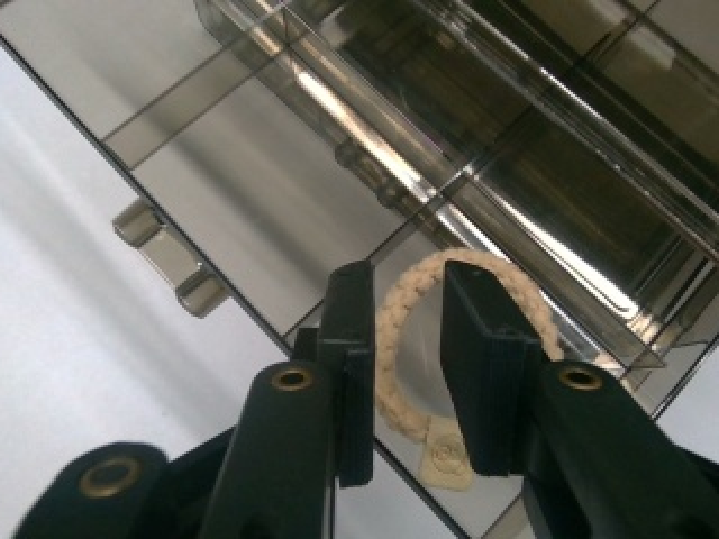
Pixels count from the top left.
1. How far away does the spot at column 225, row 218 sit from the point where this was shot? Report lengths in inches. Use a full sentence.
The camera depth at the spot at column 225, row 218 is 8.4 inches.
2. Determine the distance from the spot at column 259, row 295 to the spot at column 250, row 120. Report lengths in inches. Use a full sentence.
Between the spot at column 259, row 295 and the spot at column 250, row 120, the distance is 3.3 inches.
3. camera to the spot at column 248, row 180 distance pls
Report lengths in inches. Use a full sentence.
The depth of the spot at column 248, row 180 is 8.6 inches.
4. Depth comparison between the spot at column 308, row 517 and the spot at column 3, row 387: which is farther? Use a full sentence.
In this photo, of the spot at column 308, row 517 and the spot at column 3, row 387, the more distant one is the spot at column 3, row 387.
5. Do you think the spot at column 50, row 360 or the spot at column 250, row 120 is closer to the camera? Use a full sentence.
Between the spot at column 50, row 360 and the spot at column 250, row 120, the one more in the foreground is the spot at column 50, row 360.
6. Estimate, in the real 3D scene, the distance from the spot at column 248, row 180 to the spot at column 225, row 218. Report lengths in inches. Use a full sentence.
The distance separating the spot at column 248, row 180 and the spot at column 225, row 218 is roughly 0.8 inches.
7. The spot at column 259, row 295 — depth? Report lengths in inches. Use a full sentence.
The photo places the spot at column 259, row 295 at a depth of 8.0 inches.
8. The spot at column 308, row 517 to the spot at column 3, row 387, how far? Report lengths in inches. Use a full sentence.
The spot at column 308, row 517 and the spot at column 3, row 387 are 7.6 inches apart.
